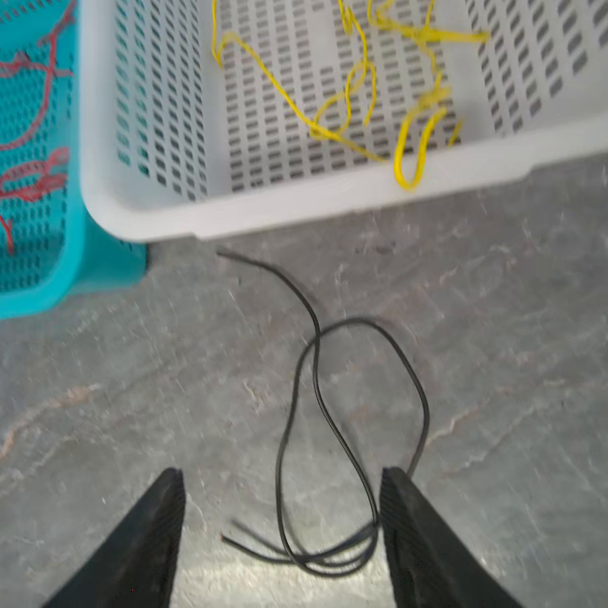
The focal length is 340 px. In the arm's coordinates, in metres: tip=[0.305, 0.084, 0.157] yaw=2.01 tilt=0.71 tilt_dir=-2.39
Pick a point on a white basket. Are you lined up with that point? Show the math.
White basket: pixel (203, 161)
Spot straight below the gripper: (333, 415)
Offset right in the image ~ -0.089 m
Offset up in the image ~ 0.177 m
Image right, in the arm's axes = (cos(yaw), sin(yaw)) = (cos(2.01), sin(2.01)) = (-0.425, 0.905)
Image up, in the arm's axes = (-sin(yaw), cos(yaw)) = (-0.905, -0.425)
Move = offset right * image right + offset up * image up = -0.089 * (-0.425, 0.905) + 0.177 * (-0.905, -0.425) = (-0.122, -0.156) m
Target = tip + move = (0.305, 0.084) + (-0.122, -0.156) = (0.183, -0.072) m
Distance to move = sqrt((-0.122)**2 + (-0.156)**2) = 0.198 m
Lined up (within 0.02 m)? 0.198 >= 0.02, so no
